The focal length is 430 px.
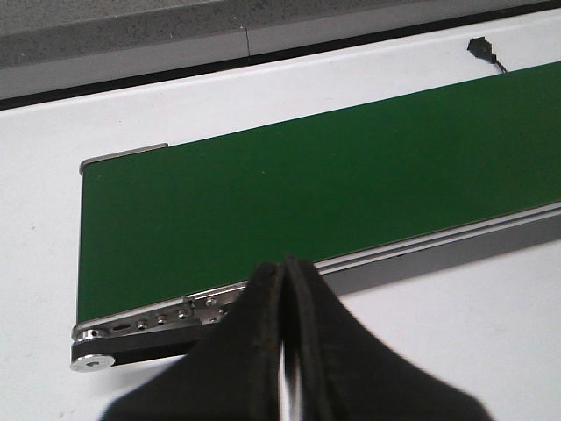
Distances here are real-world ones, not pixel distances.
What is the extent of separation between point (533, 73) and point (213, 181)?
12.82 inches

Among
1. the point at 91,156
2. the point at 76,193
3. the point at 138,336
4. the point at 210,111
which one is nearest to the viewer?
the point at 138,336

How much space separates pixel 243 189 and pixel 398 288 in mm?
156

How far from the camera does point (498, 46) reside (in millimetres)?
557

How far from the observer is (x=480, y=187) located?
0.344m

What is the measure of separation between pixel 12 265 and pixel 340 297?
0.305 m

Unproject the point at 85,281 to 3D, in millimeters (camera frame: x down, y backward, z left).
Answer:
(66, -317, 143)

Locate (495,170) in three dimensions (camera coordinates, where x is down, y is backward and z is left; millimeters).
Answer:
(-17, -354, -175)

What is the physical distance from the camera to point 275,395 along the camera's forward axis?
0.074 m

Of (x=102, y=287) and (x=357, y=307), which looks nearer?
(x=102, y=287)

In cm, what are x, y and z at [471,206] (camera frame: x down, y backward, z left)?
(1.2, -33.4, -14.7)

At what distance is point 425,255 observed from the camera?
37.8 centimetres

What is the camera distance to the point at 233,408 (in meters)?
0.055

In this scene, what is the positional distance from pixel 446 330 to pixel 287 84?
33.4cm

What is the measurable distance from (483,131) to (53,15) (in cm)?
46.2

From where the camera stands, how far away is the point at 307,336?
0.258 feet

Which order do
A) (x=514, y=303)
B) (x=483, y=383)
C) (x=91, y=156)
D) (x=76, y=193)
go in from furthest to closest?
1. (x=91, y=156)
2. (x=76, y=193)
3. (x=514, y=303)
4. (x=483, y=383)

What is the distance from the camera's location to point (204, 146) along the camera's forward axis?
15.35 inches

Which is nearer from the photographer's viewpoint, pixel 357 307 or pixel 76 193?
pixel 357 307

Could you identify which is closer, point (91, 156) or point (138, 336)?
point (138, 336)

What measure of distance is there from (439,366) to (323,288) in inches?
11.01

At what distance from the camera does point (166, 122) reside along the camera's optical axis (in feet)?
1.669

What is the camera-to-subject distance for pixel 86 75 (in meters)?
0.534
